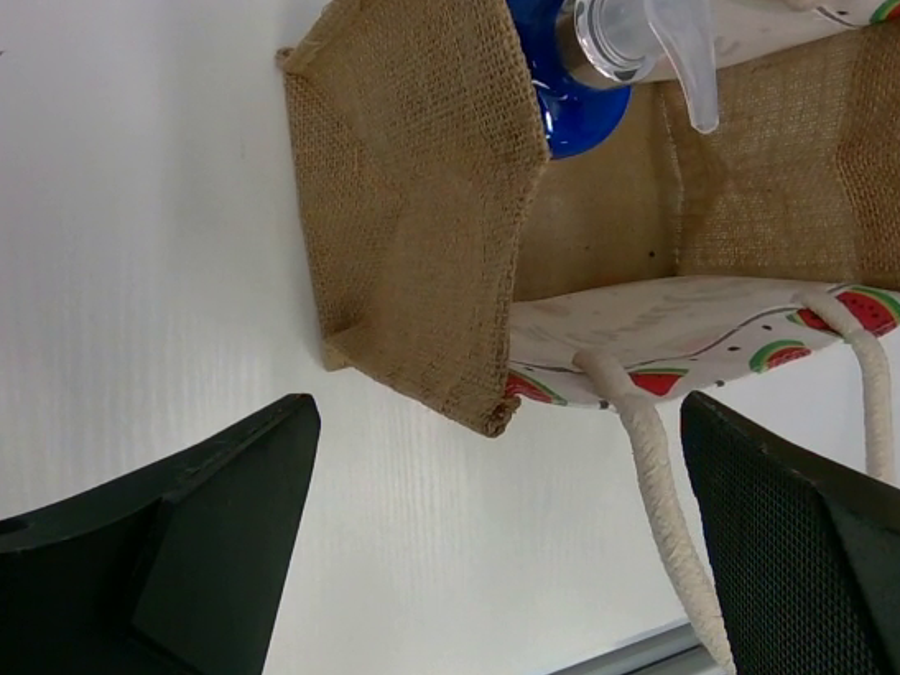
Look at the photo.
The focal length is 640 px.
> Is the gripper currently to the right of the blue-capped bottle seen at 596,33, so that it must move left?
no
> How far forward must the end effector still travel before its fingertips draw level with the blue-capped bottle seen at 596,33? [millimeters] A rough figure will do.
73 mm.
